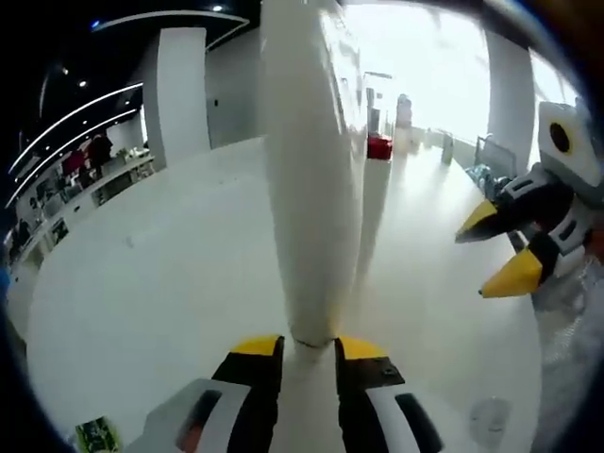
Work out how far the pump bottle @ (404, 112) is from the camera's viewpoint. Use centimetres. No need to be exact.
About 59 centimeters.
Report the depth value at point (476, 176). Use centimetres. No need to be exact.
About 97 centimeters.
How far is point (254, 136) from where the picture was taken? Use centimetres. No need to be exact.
About 237 centimeters.
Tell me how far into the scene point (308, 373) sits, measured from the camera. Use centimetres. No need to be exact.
About 12 centimeters.
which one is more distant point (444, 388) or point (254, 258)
Point (254, 258).
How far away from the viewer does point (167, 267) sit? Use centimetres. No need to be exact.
About 20 centimeters.
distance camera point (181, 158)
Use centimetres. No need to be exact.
About 186 centimeters.
